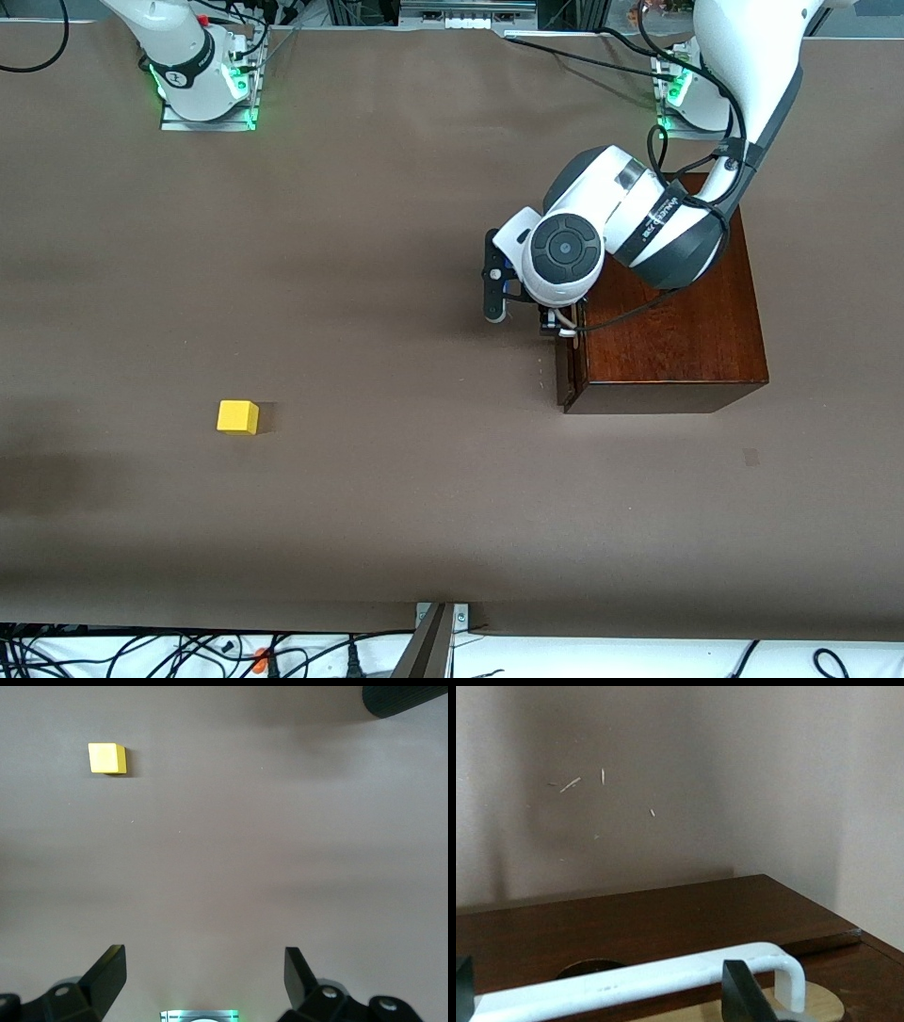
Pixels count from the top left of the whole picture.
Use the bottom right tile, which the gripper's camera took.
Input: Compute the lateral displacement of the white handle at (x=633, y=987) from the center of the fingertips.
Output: Looks like 1.4cm to the right.
